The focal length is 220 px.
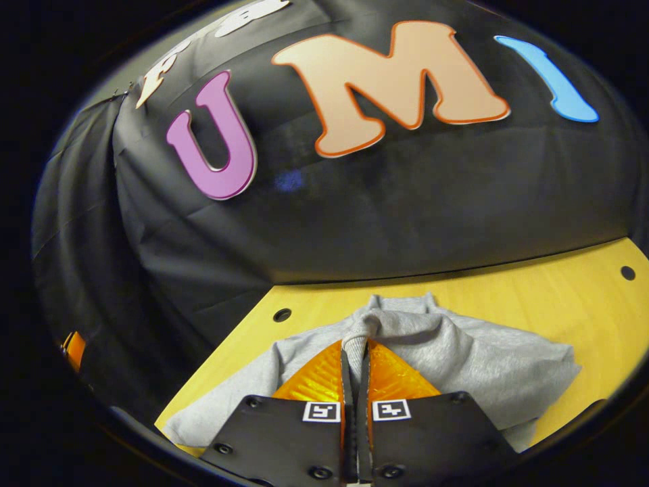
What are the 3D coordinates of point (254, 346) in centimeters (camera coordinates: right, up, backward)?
(-18.0, -27.9, -45.5)

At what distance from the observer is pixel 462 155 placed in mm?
284

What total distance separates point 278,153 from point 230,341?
21.33 inches

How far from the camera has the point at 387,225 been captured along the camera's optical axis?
40.8 centimetres

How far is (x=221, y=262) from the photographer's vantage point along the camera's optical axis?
1.975 ft

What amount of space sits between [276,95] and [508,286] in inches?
24.41

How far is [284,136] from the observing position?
0.372 m

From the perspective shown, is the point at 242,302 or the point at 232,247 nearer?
the point at 232,247

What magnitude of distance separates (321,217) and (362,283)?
223mm

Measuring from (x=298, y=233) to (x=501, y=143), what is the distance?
0.464 meters

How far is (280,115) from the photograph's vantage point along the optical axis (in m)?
0.348

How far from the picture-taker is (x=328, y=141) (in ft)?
1.160

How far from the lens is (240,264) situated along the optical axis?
1.975ft

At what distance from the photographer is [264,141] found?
387 mm

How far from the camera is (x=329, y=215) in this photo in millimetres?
441

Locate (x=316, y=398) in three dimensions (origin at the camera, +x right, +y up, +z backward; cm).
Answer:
(-0.7, -7.6, -7.1)

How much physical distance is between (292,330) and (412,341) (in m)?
0.384

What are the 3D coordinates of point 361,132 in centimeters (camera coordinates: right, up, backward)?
(5.7, 21.8, -32.7)

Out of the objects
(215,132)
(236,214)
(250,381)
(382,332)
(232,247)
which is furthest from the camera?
(232,247)

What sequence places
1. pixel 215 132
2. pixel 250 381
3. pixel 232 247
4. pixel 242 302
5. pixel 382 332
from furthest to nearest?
pixel 242 302
pixel 232 247
pixel 215 132
pixel 250 381
pixel 382 332

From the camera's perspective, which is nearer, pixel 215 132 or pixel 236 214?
pixel 215 132

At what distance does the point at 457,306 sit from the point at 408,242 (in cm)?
17.4
